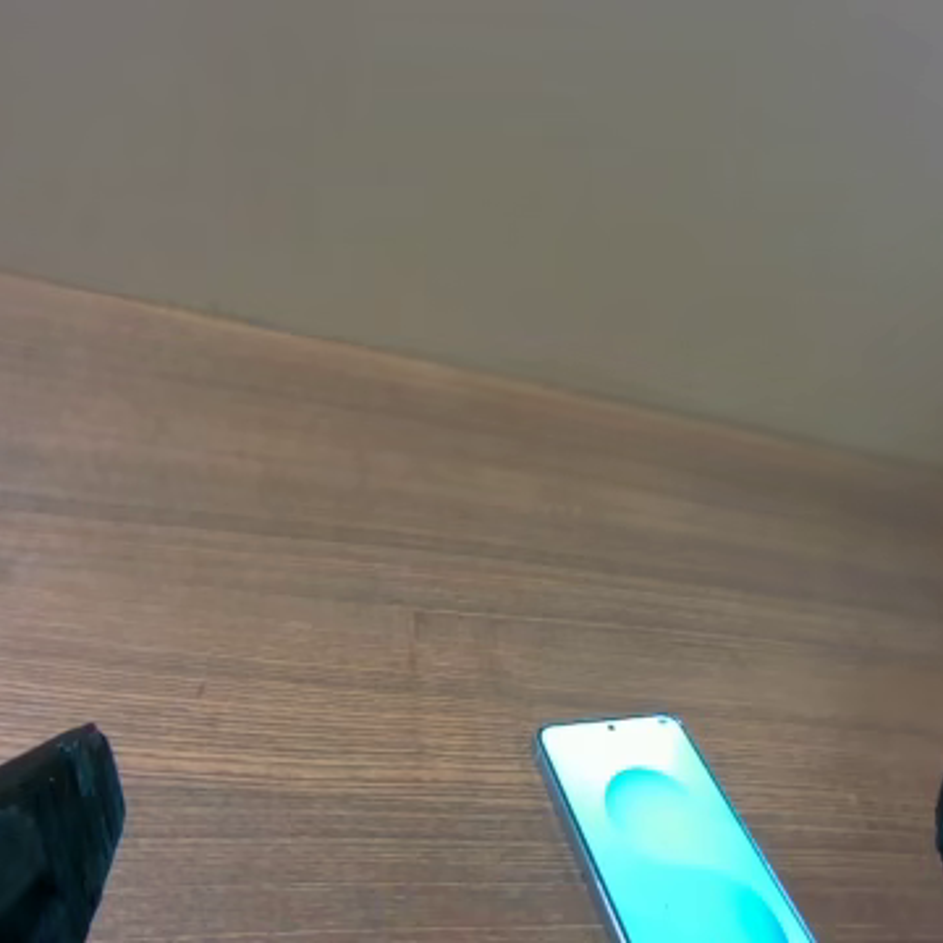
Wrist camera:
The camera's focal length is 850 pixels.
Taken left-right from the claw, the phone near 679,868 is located 4.9 cm right.
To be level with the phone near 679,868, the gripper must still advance 13.8 cm.
